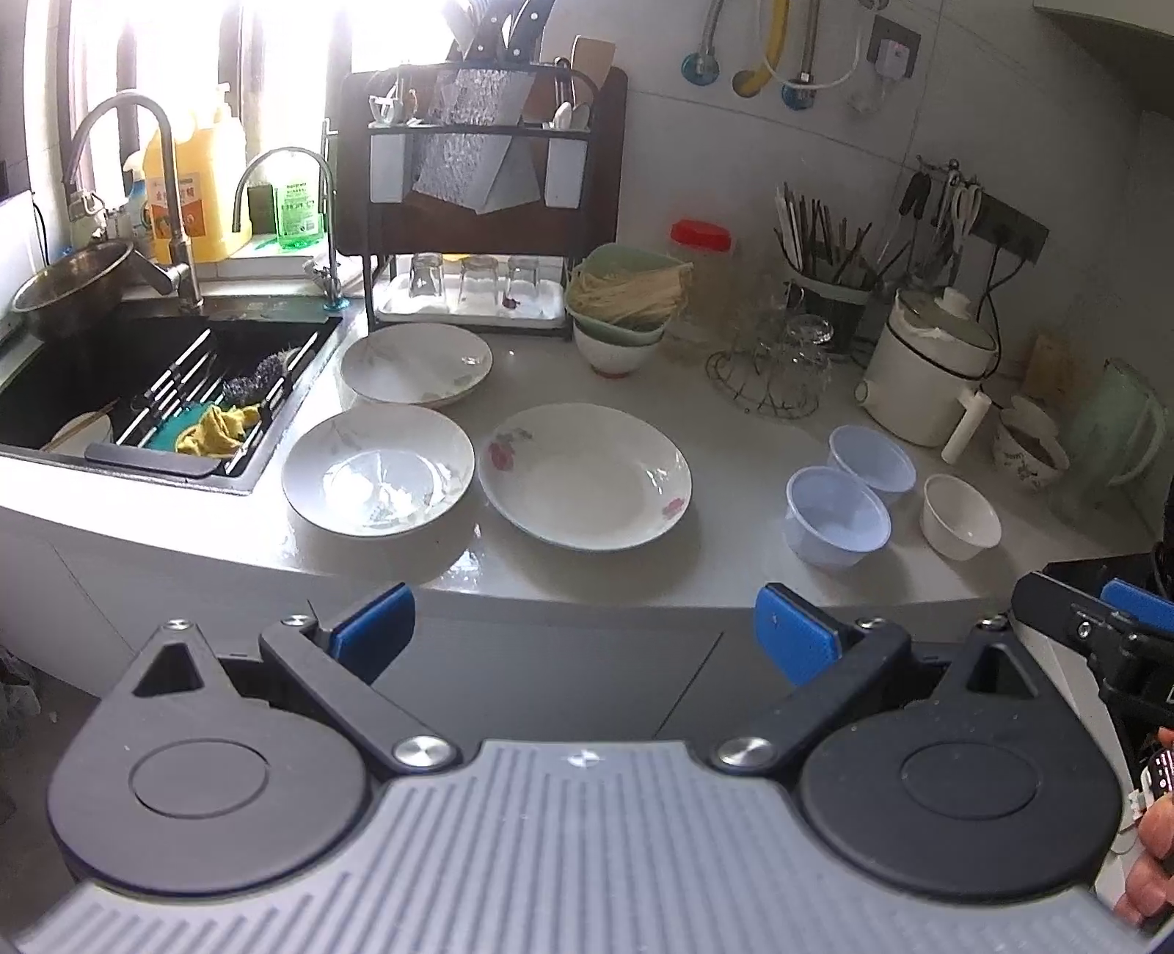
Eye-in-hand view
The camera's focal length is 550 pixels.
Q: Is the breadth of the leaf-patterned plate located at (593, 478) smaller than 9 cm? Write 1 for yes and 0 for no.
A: 0
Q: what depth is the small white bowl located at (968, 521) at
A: 57.0 cm or so.
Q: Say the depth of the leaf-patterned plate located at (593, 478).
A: Its depth is about 55.9 cm.
